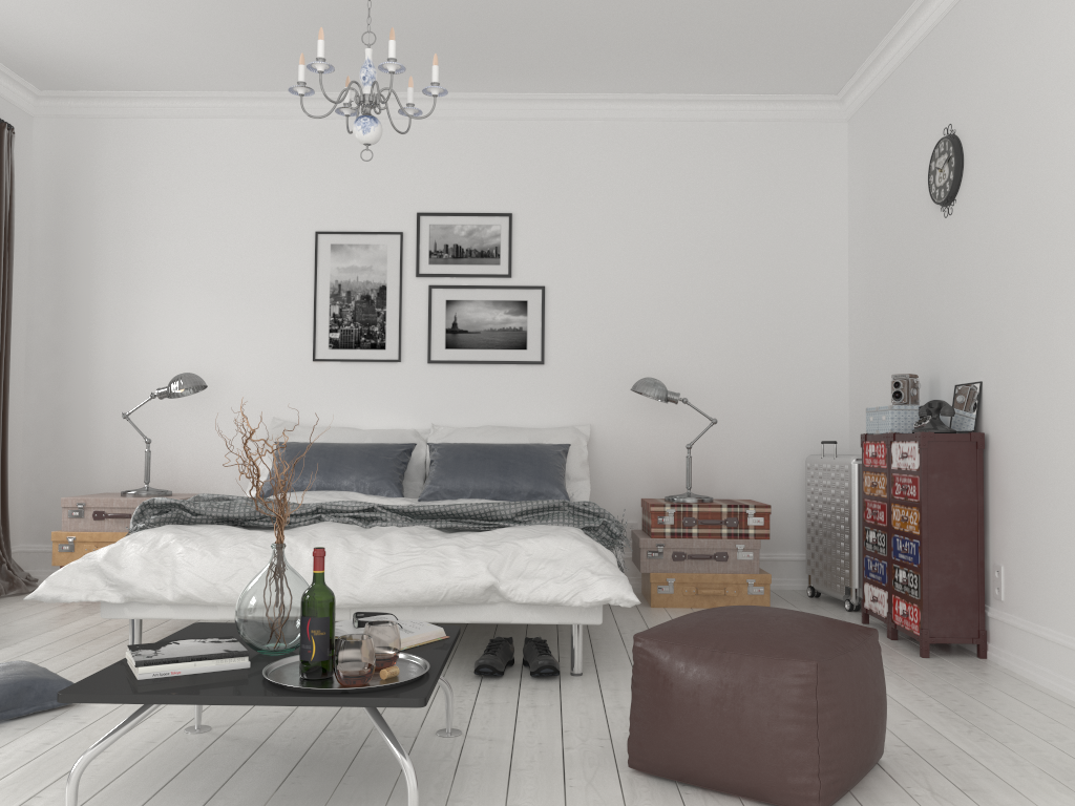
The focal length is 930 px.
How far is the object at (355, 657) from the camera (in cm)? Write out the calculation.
Opposite edges: (355, 633), (355, 686)
Physical span ≈ 12.2 cm
Span in the image = 686 − 633 = 53 px
Distance = focal length × physical span / span in the image = 930 × 12.2 / 53 = 214.1 cm
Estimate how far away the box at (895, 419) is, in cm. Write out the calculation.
Opposite edges: (865, 420), (919, 419)
Physical span ≈ 25.4 cm
Span in the image = √((919 − 865)² + (420 − 419)²) = 54 px
Distance = focal length × physical span / span in the image = 930 × 25.4 / 54 = 437.4 cm
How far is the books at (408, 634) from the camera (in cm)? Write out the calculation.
Opposite edges: (335, 633), (446, 635)
Physical span ≈ 31.6 cm
Span in the image = √((446 − 335)² + (635 − 633)²) = 111 px
Distance = focal length × physical span / span in the image = 930 × 31.6 / 111 = 264.8 cm
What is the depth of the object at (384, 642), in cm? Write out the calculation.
Opposite edges: (379, 620), (379, 671)
Physical span ≈ 12.7 cm
Span in the image = 671 − 620 = 51 px
Distance = focal length × physical span / span in the image = 930 × 12.7 / 51 = 231.6 cm
